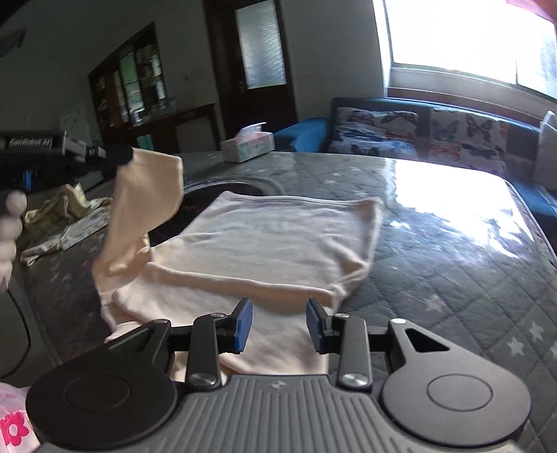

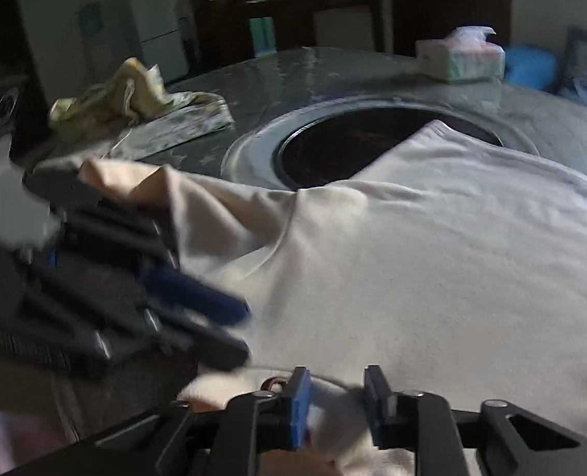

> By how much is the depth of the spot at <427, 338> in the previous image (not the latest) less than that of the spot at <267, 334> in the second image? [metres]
0.12 m.
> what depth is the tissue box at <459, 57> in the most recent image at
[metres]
About 0.50 m.
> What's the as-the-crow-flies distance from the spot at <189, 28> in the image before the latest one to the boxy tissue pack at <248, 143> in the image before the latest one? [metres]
About 2.60 m.
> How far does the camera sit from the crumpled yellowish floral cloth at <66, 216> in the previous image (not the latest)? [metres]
About 0.50 m.
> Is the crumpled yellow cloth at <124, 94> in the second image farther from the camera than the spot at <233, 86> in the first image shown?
No.
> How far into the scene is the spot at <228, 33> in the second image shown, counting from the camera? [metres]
About 3.83 m.
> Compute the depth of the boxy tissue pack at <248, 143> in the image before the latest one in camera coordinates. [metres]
About 0.65 m.
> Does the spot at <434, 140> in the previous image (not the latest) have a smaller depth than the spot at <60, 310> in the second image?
No.
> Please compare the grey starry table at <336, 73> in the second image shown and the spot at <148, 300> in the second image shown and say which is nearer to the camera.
The spot at <148, 300> in the second image shown.
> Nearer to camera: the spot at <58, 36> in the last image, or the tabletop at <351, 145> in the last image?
The tabletop at <351, 145> in the last image.
